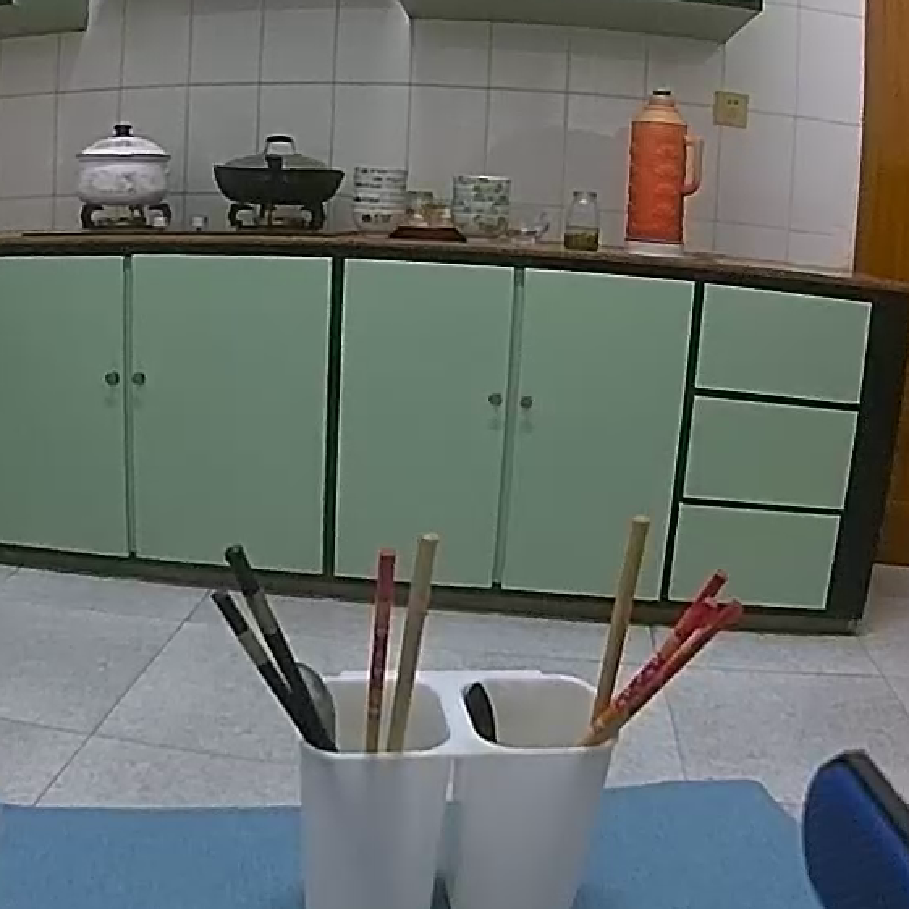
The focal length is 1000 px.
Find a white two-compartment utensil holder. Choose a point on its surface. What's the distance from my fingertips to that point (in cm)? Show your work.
Where the fingertips would meet: at (398, 752), depth ≈ 13.1 cm
White two-compartment utensil holder: at (379, 843), depth ≈ 44.9 cm
Forward = object depth − fingertip depth = 44.9 − 13.1 = 31.8 cm
Right of the fingertips ≈ -1.0 cm
Down from the fingertips ≈ 13.0 cm
Distance = √(forward² + right² + down²) = √(31.8² + (-1.0)² + 13.0²) = 34.4 cm
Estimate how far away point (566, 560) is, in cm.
211.5
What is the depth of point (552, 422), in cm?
203.5
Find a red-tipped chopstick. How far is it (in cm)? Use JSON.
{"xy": [379, 704], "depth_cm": 41.7}
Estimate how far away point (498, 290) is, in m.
1.973
